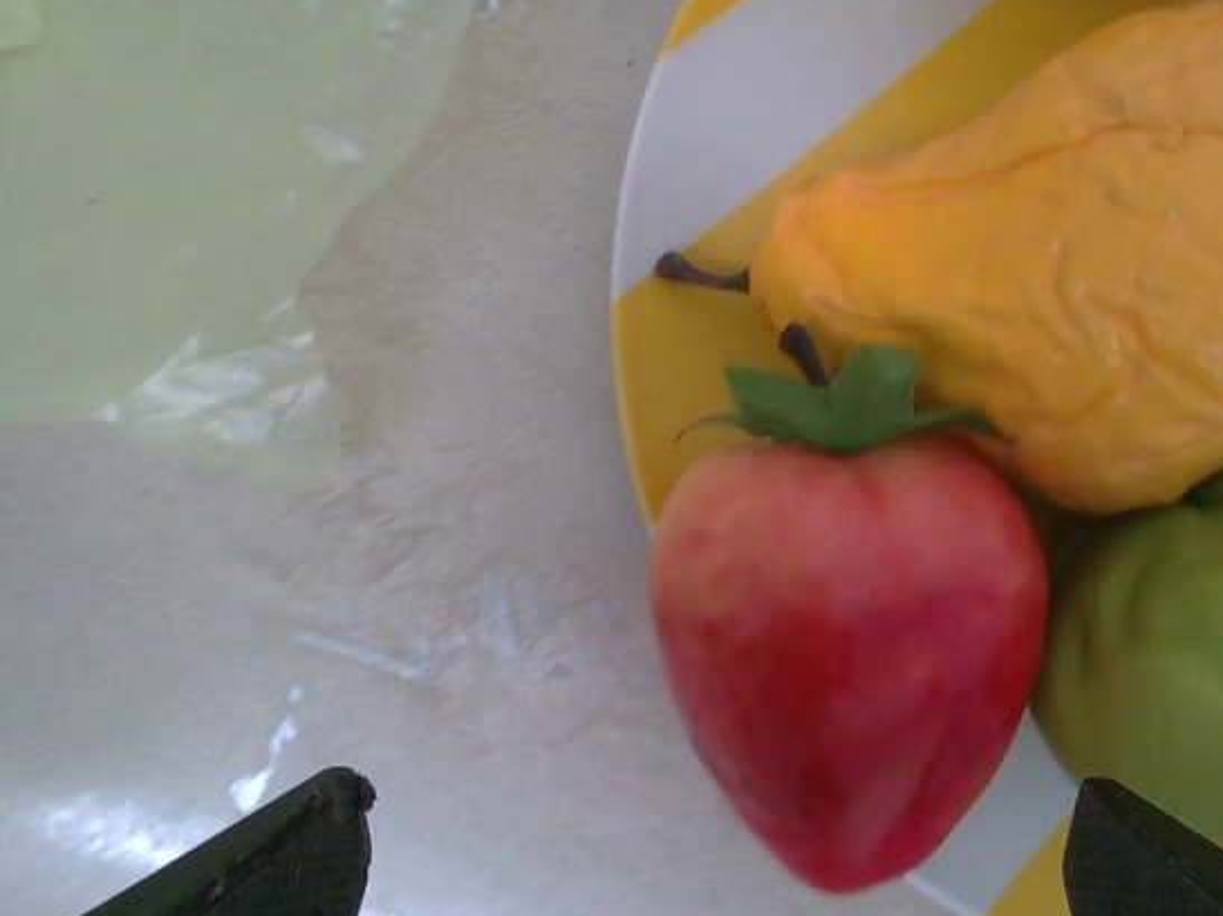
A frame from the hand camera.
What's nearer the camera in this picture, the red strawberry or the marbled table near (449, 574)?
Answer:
the red strawberry
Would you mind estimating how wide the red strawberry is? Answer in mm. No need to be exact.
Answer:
55 mm
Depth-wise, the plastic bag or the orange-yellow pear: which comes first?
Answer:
the orange-yellow pear
